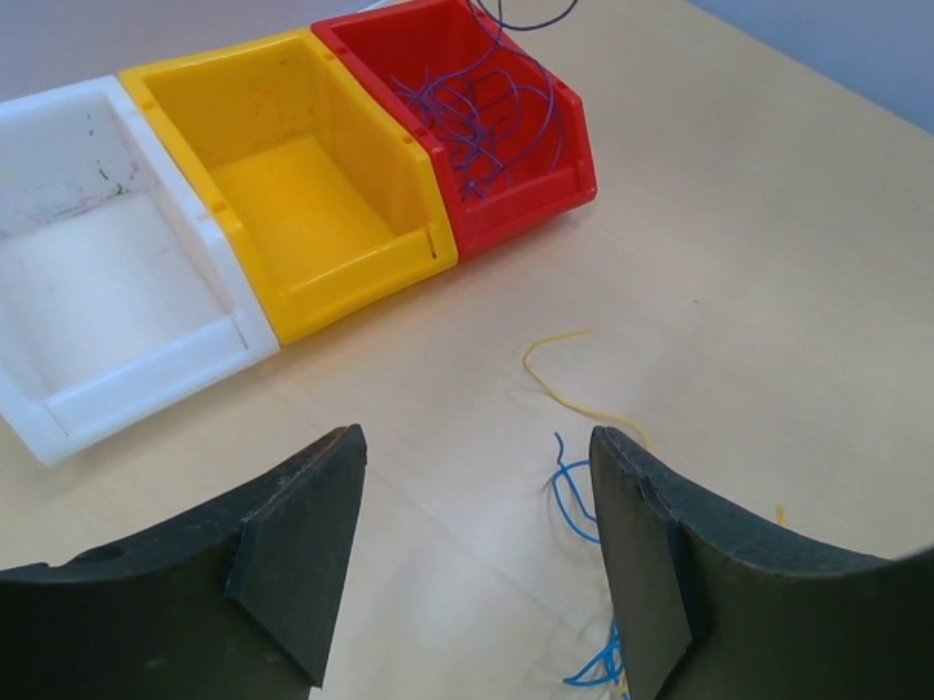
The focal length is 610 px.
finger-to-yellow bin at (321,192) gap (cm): 32.8
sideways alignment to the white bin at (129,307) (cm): left 21.3
